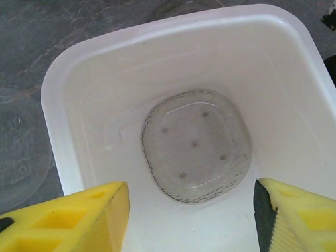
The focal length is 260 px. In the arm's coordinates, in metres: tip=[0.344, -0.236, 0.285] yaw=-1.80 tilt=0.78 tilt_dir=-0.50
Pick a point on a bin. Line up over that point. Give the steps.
Bin: pixel (76, 69)
Going straight down, the gripper lands at: (140, 180)
Error right in the picture ~ -0.061 m
Error up in the picture ~ 0.081 m
Picture right, in the arm's axes = (cos(yaw), sin(yaw)) = (cos(-1.80), sin(-1.80)) = (-0.227, -0.974)
Picture up, in the arm's axes = (-sin(yaw), cos(yaw)) = (0.974, -0.227)
Move = error right * picture right + error up * picture up = -0.061 * (-0.227, -0.974) + 0.081 * (0.974, -0.227) = (0.093, 0.041) m
Goal = tip + move = (0.344, -0.236) + (0.093, 0.041) = (0.437, -0.195) m
Length of the move = sqrt(0.093**2 + 0.041**2) = 0.102 m
Already lined up (within 0.02 m)? 0.102 >= 0.02, so no
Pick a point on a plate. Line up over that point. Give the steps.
Plate: pixel (196, 146)
Going straight down, the gripper lands at: (140, 180)
Error right in the picture ~ 0.075 m
Error up in the picture ~ 0.045 m
Picture right, in the arm's axes = (cos(yaw), sin(yaw)) = (cos(-1.80), sin(-1.80)) = (-0.227, -0.974)
Picture up, in the arm's axes = (-sin(yaw), cos(yaw)) = (0.974, -0.227)
Move = error right * picture right + error up * picture up = 0.075 * (-0.227, -0.974) + 0.045 * (0.974, -0.227) = (0.027, -0.083) m
Goal = tip + move = (0.344, -0.236) + (0.027, -0.083) = (0.371, -0.319) m
Length of the move = sqrt(0.027**2 + (-0.083)**2) = 0.087 m
Already lined up (within 0.02 m)? 0.087 >= 0.02, so no
